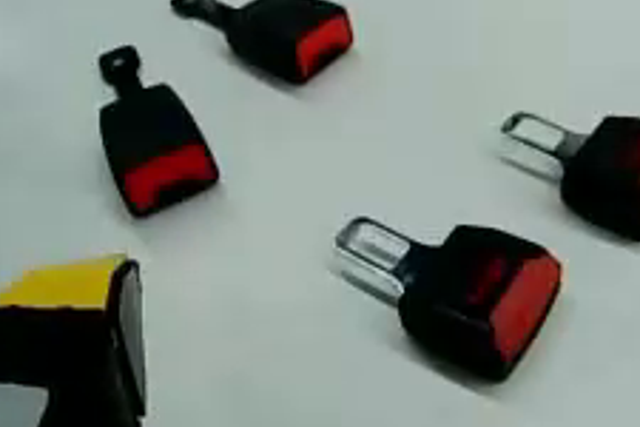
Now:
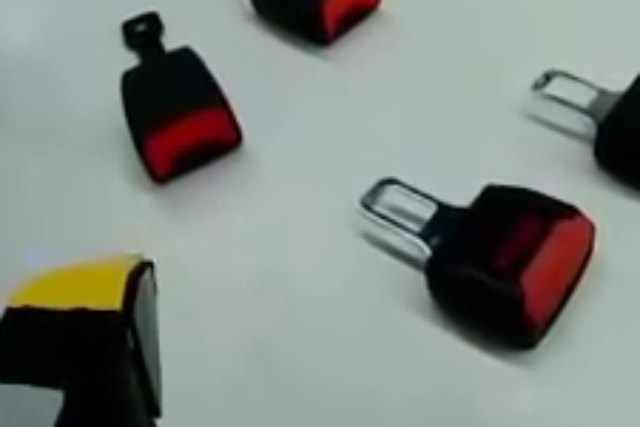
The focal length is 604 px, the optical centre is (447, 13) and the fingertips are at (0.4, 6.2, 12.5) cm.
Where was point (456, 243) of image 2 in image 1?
[428, 281]
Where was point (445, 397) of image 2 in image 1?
out of view
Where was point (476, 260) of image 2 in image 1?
[448, 297]
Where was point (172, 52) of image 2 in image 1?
[149, 88]
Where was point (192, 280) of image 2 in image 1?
[172, 311]
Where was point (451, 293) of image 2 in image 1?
[425, 328]
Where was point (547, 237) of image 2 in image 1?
[515, 275]
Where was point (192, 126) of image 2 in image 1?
[170, 162]
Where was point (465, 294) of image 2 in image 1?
[438, 330]
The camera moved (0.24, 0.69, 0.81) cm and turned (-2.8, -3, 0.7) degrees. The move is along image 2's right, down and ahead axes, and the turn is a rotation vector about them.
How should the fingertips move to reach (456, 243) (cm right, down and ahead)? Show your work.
In image 1: (428, 281)
Lens distortion: too large to triangulate
Depth by eye ≈ 20.3 cm
Right of the camera ≈ 0.3 cm
Down from the camera ≈ 8.1 cm
Offset = (right, down, depth) - fingertips = (0.3, 8.1, 20.3) - (0.4, 6.2, 12.5) = (-0.1, 1.9, 7.8) cm
Between the fingers? no
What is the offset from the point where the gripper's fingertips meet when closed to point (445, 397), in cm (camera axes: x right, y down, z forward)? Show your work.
In image 1: out of view, so can't triangulate
Depth by eye ≈ 17.3 cm
Right of the camera ≈ -0.1 cm
Down from the camera ≈ 12.9 cm
Offset = (right, down, depth) - fingertips = (-0.1, 12.9, 17.3) - (0.4, 6.2, 12.5) = (-0.5, 6.7, 4.8) cm
Between the fingers? no
